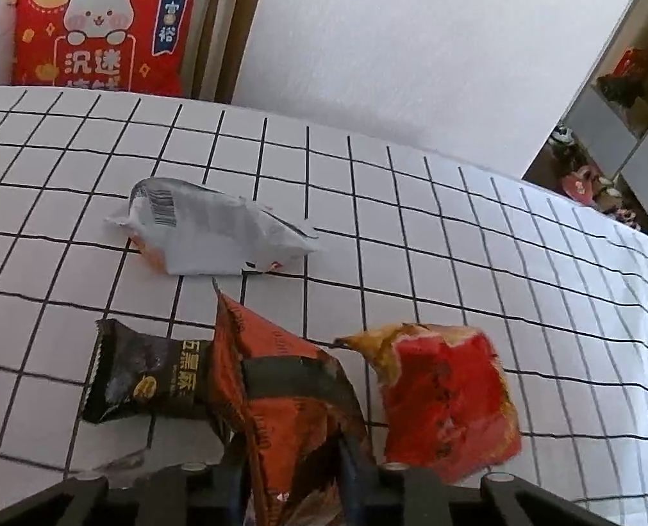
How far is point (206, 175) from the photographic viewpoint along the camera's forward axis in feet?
1.155

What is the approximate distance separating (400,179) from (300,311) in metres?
0.184

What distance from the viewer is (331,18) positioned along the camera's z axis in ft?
3.112

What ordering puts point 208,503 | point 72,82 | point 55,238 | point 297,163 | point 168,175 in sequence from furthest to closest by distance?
point 72,82
point 297,163
point 168,175
point 55,238
point 208,503

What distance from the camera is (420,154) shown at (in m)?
0.460

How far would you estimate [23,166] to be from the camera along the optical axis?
30.9 cm

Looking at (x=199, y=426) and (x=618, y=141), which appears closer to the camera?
(x=199, y=426)

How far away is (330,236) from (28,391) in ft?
0.734

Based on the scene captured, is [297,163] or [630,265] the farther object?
[630,265]

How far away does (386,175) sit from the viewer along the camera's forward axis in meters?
0.416

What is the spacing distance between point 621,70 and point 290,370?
10.427 feet

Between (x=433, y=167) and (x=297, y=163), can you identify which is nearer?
(x=297, y=163)

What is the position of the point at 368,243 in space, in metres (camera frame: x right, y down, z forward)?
(0.032, -0.014, 0.349)

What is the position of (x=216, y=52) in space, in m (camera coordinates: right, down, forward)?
(-0.213, -0.442, 0.912)

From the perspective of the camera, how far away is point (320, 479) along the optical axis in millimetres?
118

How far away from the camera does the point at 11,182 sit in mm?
296

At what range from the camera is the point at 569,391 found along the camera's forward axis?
31.5 cm

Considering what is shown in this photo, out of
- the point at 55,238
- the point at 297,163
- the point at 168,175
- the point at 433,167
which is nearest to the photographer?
the point at 55,238

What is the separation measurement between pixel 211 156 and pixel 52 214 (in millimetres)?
134

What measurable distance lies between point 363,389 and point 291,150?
22.0 cm

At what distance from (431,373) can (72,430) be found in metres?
0.178

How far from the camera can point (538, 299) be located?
37.1 centimetres

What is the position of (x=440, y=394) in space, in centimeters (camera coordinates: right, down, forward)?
(5.4, 5.9, 21.0)
